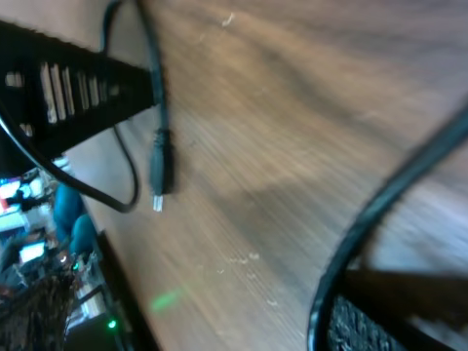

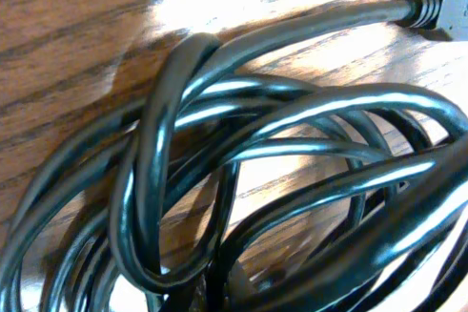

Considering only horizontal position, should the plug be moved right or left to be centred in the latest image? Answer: left
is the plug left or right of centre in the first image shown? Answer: left
